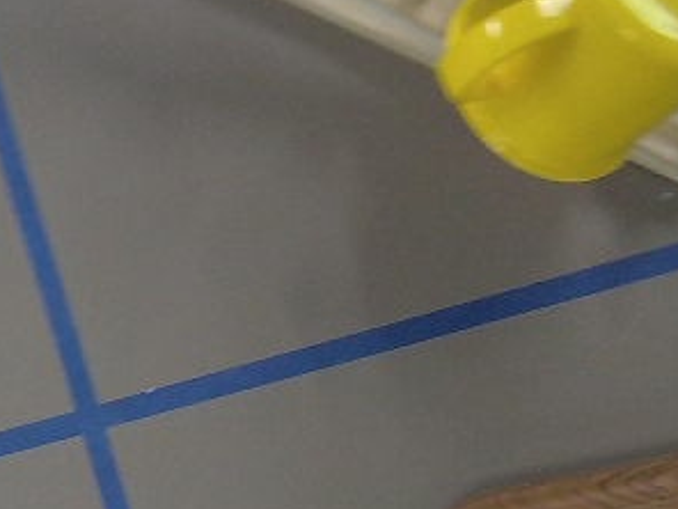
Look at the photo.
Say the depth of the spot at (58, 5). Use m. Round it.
Its depth is about 0.42 m.

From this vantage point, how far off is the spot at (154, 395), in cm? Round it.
That's 41 cm.

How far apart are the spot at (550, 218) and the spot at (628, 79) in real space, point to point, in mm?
108 mm

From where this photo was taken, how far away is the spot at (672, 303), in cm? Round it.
42 cm, roughly.

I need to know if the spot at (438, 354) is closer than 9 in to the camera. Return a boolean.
False

